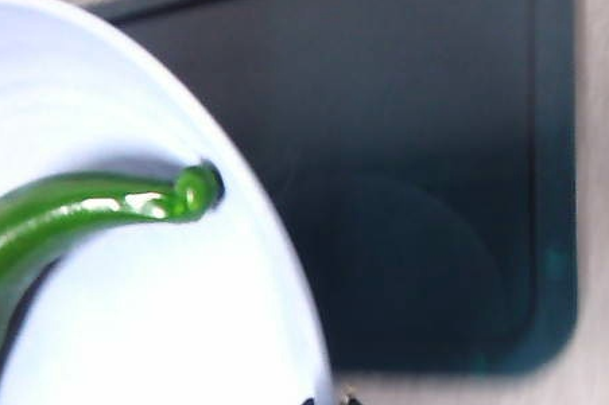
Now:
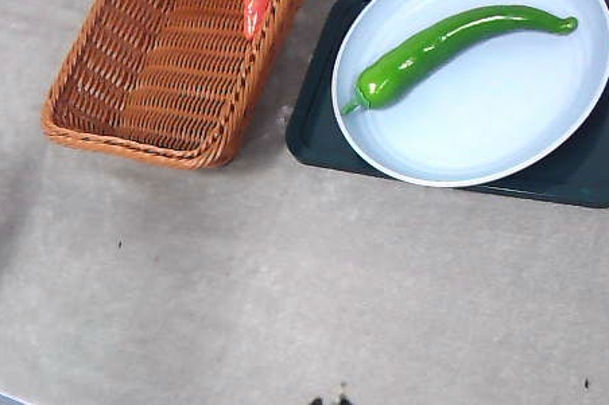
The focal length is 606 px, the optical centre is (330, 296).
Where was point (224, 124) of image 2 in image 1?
out of view
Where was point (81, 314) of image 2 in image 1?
out of view
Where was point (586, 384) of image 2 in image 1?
out of view
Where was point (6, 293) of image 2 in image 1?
out of view
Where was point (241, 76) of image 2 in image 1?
out of view
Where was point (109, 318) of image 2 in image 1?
out of view
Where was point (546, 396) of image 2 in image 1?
out of view
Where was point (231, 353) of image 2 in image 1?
out of view
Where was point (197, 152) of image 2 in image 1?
out of view
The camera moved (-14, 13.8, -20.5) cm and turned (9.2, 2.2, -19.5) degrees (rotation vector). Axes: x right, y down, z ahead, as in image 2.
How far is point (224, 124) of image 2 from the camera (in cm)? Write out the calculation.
Match in image 1: out of view, so can't triangulate
Depth ≈ 45.2 cm
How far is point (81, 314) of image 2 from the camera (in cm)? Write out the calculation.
Match in image 1: out of view, so can't triangulate
Depth ≈ 52.5 cm
